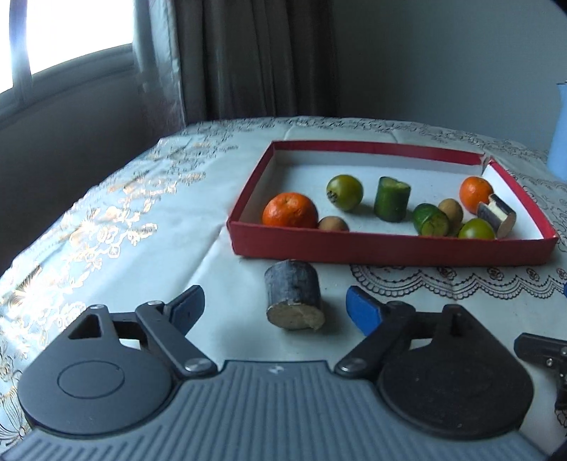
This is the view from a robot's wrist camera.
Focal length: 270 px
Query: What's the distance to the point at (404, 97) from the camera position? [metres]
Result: That's 0.994 meters.
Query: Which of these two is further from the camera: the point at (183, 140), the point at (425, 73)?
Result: The more distant is the point at (425, 73).
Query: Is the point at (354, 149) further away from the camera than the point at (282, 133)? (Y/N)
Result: N
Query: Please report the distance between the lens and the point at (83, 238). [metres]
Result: 0.251 meters from the camera.
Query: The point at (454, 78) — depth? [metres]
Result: Maybe 0.801 meters.
